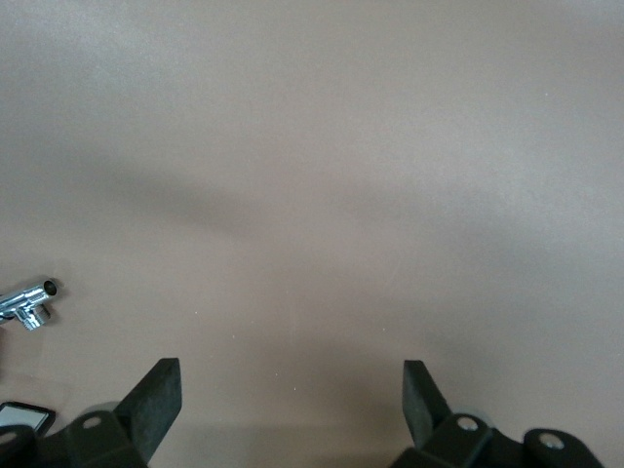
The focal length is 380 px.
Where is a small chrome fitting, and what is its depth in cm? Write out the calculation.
Location: (29, 303)
Edge pixels: (23, 289), (37, 328)
Size in pixels = √((37 - 23)² + (328 - 289)²) = 41 px
Physical size ≈ 3.8 cm
Distance = focal length · physical size / size in pixels = 380 · 3.8 / 41 = 35.2 cm
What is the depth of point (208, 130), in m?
0.310
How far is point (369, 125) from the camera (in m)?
0.316
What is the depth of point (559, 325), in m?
0.384
